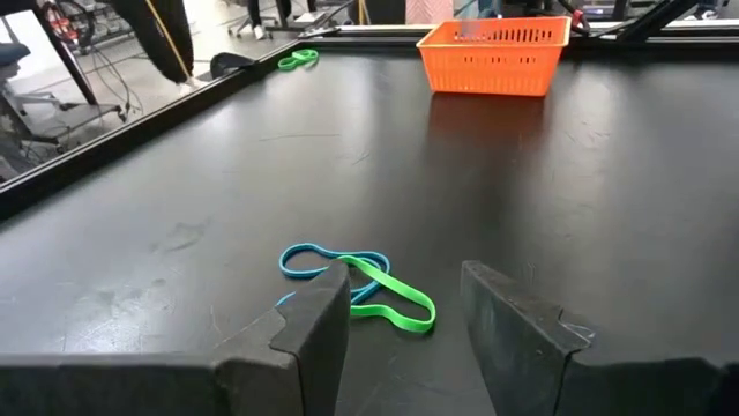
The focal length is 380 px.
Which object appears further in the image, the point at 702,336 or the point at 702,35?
the point at 702,35

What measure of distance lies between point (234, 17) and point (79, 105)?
234.0 centimetres

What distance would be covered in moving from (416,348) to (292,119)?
0.325 metres

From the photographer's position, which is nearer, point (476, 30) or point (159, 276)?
point (159, 276)

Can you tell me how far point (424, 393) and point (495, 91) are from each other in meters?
0.336

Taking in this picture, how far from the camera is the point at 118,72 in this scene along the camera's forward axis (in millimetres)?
3606

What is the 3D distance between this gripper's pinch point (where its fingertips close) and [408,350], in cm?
9.3

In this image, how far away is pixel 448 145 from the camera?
34.1cm

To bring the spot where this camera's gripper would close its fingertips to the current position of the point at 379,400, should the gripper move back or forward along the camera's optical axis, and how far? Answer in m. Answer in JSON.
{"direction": "forward", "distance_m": 0.061}

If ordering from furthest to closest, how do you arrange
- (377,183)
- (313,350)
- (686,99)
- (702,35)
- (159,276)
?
(702,35) > (686,99) > (377,183) > (159,276) > (313,350)

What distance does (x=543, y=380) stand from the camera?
64 millimetres

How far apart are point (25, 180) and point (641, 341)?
20.15 inches

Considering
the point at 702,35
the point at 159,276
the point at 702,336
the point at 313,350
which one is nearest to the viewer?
the point at 313,350

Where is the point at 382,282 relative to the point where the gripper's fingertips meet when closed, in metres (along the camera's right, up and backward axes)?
(-0.004, -0.022, -0.108)

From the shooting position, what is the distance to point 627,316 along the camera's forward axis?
0.186m

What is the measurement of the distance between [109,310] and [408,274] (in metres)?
0.191

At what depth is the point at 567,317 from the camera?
72 mm

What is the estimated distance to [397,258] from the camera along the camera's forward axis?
9.39 inches

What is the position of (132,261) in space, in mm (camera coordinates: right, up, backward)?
(-176, -36, -272)

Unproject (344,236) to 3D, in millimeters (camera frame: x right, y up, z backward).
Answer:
(-20, -17, -262)

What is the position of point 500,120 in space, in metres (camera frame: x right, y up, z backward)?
(0.125, 0.089, -0.364)

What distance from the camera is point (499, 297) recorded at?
0.080 m

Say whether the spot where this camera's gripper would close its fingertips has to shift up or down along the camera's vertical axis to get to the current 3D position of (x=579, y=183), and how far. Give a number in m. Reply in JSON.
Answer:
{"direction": "up", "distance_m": 0.040}

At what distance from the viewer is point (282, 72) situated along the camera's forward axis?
59.0 cm

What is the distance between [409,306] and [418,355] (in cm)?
2.9

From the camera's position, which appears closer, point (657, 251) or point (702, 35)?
point (657, 251)

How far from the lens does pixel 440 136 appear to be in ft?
1.165
